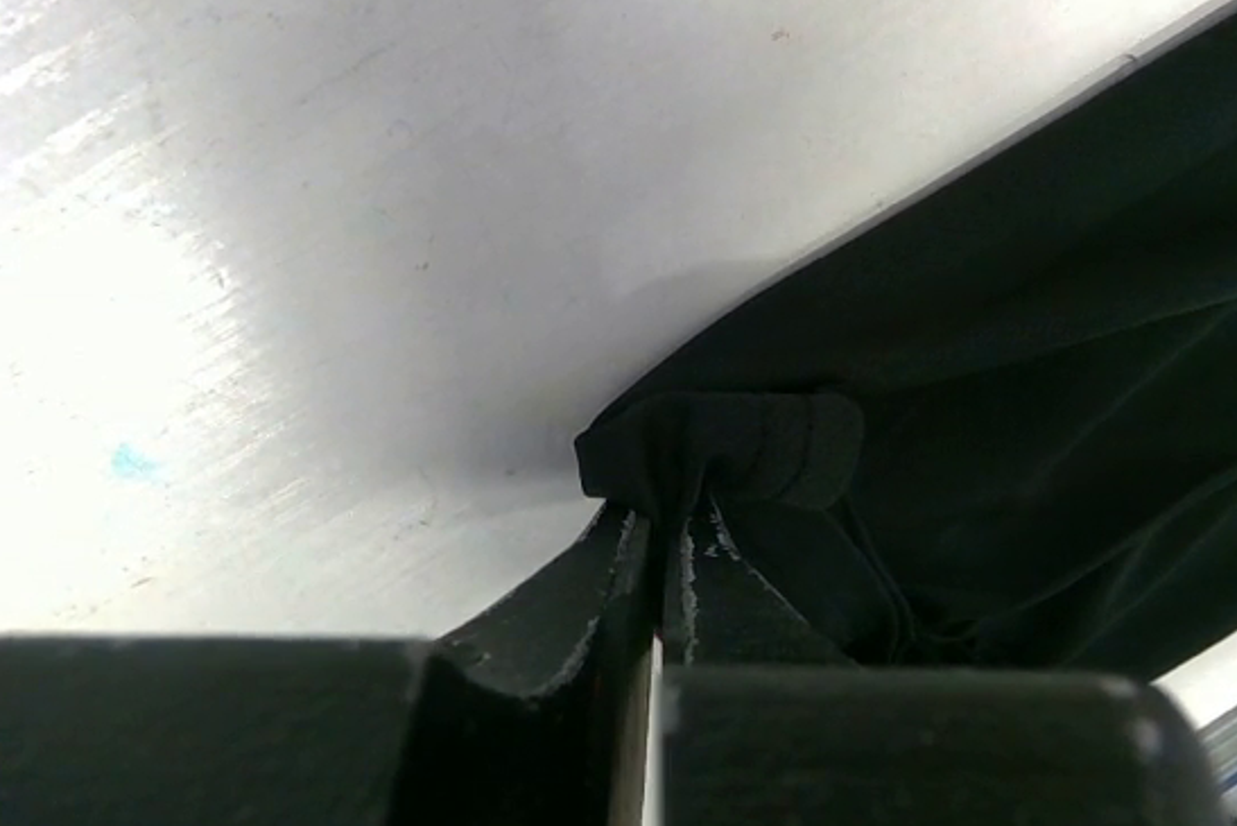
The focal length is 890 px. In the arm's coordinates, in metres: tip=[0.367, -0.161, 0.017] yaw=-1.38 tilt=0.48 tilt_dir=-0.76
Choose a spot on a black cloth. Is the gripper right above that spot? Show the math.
Black cloth: pixel (1122, 367)
Spot straight below the gripper: (654, 469)
Offset right in the picture: about 0.095 m
Offset up in the picture: about 0.004 m
Picture right, in the arm's axes = (cos(yaw), sin(yaw)) = (cos(-1.38), sin(-1.38)) = (0.190, -0.982)
Picture up, in the arm's axes = (-sin(yaw), cos(yaw)) = (0.982, 0.190)
Move = offset right * picture right + offset up * picture up = 0.095 * (0.190, -0.982) + 0.004 * (0.982, 0.190) = (0.022, -0.093) m
Goal = tip + move = (0.367, -0.161) + (0.022, -0.093) = (0.389, -0.254) m
Distance to move = sqrt(0.022^2 + (-0.093)^2) = 0.096 m
Lined up (within 0.02 m)? 0.096 >= 0.02, so no
